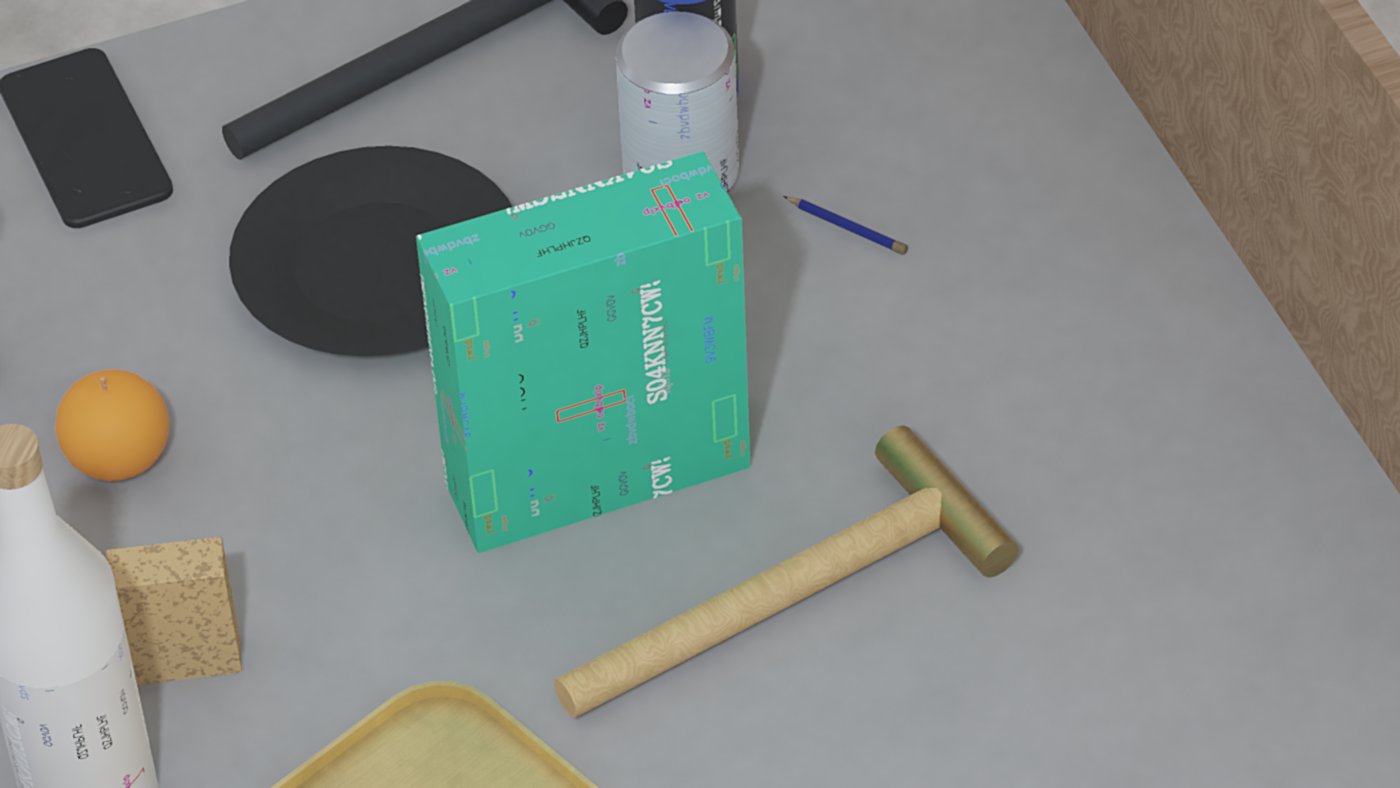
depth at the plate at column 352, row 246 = 2.62 m
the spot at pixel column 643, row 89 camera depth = 2.56 m
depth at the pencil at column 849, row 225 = 2.61 m
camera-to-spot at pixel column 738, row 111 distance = 2.69 m
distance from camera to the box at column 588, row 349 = 2.36 m
